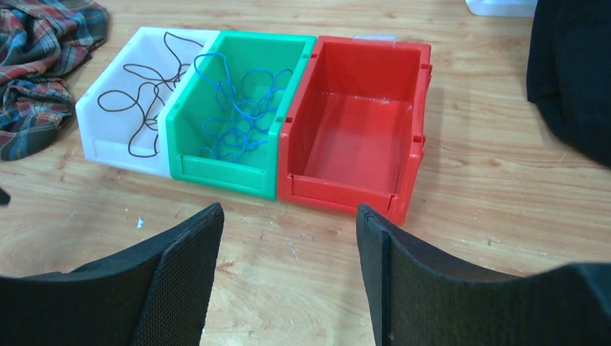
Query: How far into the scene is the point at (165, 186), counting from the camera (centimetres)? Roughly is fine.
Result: Around 36 cm
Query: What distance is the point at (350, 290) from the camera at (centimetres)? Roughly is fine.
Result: Around 28 cm
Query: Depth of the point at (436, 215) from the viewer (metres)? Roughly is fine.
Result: Around 0.30 m
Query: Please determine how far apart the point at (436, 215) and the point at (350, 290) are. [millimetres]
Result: Around 110 mm
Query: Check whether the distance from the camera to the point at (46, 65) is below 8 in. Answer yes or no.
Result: No
